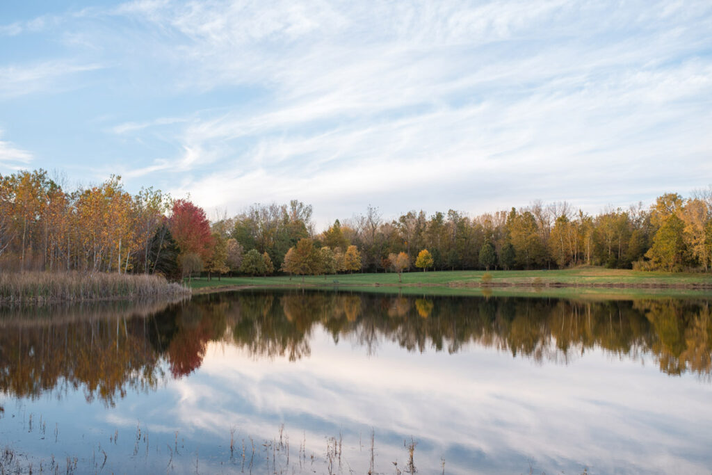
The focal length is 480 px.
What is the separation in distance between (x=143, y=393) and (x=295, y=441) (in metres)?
4.17

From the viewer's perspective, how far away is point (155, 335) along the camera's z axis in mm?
17109

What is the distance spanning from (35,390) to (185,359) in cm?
413

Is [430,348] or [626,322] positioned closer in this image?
[430,348]

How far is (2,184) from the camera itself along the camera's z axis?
3058 centimetres

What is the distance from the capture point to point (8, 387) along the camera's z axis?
972 centimetres

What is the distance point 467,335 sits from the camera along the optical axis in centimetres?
1830

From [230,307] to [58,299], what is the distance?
9399 millimetres

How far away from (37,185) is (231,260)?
29.2 metres

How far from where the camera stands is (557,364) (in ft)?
42.8

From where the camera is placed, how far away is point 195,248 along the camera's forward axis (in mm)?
47594

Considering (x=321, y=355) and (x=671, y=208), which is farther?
(x=671, y=208)

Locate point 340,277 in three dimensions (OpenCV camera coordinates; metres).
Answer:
(-2.34, 6.04, 72.38)

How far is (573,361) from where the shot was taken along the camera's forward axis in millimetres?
13438

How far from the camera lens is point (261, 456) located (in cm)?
663

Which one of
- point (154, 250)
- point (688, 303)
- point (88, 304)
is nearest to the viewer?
point (88, 304)

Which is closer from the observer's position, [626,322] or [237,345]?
[237,345]

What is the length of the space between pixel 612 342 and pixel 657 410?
27.4 feet

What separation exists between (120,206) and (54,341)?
22.6 meters

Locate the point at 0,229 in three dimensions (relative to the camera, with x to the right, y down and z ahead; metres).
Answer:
(-21.44, -0.46, 29.14)

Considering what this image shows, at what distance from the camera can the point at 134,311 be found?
24.7 metres

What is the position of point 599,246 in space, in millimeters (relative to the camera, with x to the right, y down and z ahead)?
(35358, 1311, 70125)

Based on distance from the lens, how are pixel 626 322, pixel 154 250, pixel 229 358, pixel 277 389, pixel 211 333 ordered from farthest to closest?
pixel 154 250
pixel 626 322
pixel 211 333
pixel 229 358
pixel 277 389
